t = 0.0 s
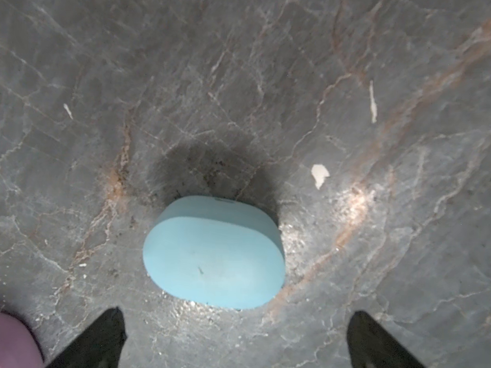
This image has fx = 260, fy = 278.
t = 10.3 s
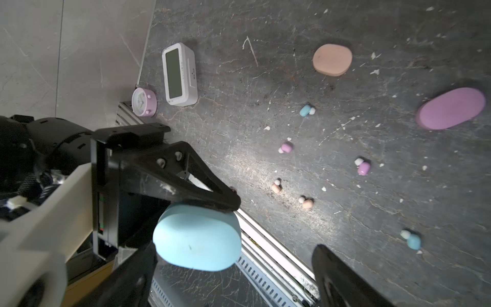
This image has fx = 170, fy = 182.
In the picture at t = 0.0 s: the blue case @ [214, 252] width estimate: 5.8 cm
